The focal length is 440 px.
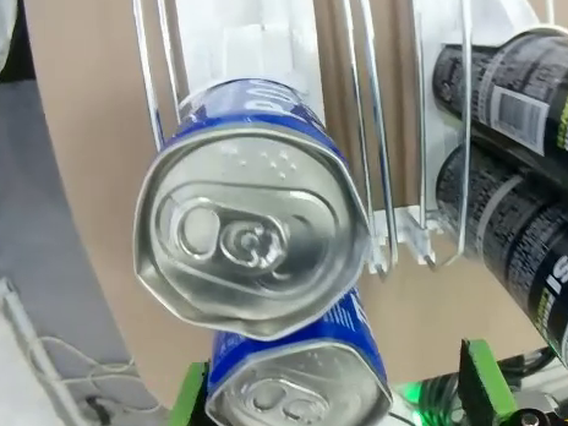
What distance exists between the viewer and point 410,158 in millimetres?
236

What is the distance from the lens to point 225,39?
203mm

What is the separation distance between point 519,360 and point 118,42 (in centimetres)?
52.8

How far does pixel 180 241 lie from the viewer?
9.4 centimetres

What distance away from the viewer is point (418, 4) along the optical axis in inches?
7.83

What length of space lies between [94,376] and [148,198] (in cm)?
160.6

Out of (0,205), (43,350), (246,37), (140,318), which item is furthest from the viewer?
(43,350)

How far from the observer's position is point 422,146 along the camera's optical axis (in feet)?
0.743

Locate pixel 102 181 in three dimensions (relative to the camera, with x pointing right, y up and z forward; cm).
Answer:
(-10.2, 1.8, 23.5)

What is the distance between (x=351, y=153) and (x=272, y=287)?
15.0 cm

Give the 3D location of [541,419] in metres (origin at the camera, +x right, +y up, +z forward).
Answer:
(0.061, -0.049, 0.086)

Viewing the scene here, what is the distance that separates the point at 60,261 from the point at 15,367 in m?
0.440

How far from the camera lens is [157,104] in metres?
0.219

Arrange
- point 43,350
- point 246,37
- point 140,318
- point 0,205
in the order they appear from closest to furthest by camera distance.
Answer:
point 246,37 → point 140,318 → point 0,205 → point 43,350

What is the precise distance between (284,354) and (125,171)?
0.164 metres

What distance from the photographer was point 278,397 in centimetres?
11.0

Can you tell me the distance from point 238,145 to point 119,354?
150.8cm

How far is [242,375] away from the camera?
0.351 feet

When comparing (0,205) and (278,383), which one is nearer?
(278,383)

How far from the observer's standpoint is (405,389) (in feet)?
1.525

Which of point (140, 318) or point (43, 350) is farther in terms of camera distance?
point (43, 350)

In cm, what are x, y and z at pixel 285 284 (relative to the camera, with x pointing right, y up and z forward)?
(0.0, -1.6, 9.7)

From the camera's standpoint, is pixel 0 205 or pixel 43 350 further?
pixel 43 350
